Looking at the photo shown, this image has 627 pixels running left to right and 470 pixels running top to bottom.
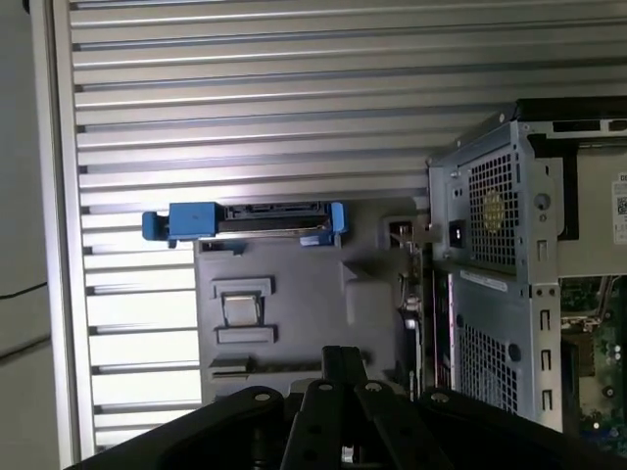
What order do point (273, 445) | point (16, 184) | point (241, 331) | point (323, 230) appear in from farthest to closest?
point (16, 184), point (241, 331), point (323, 230), point (273, 445)

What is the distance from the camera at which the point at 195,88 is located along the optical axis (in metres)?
0.376

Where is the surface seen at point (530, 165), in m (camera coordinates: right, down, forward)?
(0.117, -0.040, 0.208)

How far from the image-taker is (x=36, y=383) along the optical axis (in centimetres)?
113.9

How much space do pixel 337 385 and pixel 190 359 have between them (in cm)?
30.3

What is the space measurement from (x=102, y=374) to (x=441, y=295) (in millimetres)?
336

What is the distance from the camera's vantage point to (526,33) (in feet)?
1.237

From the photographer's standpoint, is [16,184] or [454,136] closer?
[454,136]

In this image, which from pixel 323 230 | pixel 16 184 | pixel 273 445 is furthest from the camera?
pixel 16 184

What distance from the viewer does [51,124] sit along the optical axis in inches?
14.63

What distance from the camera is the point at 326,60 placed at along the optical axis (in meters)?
0.376

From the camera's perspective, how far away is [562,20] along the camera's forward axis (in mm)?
377

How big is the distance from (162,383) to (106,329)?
0.077m

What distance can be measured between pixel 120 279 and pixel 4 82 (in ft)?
3.862

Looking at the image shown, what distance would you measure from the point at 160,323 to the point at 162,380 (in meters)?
0.056

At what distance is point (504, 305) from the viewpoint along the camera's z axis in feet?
0.777

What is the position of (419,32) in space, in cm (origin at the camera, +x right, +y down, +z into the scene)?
(10.3, -20.3, 37.6)

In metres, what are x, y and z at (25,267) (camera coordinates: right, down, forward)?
(-0.873, 0.085, 1.159)

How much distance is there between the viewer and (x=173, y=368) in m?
0.380

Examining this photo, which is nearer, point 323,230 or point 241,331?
point 323,230

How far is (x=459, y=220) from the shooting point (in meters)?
0.331

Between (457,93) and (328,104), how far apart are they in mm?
126
